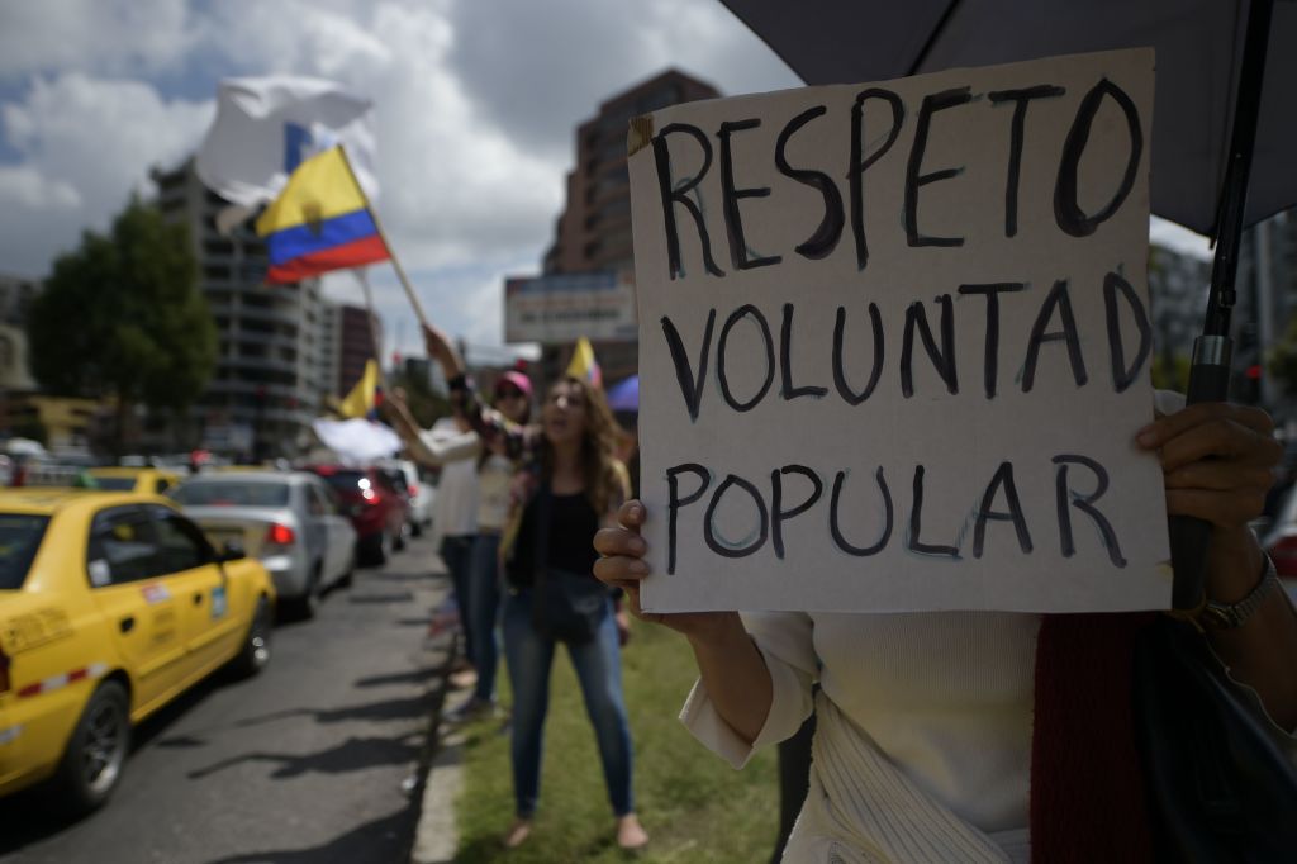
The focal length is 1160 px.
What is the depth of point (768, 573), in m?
0.968
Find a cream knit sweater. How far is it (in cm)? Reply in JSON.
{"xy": [910, 737], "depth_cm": 101.9}
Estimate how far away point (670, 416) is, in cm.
99.2
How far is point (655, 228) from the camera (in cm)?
100.4
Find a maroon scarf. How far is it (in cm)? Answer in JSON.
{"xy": [1086, 743], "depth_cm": 94.4}
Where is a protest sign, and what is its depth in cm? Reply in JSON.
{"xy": [902, 345], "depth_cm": 96.5}
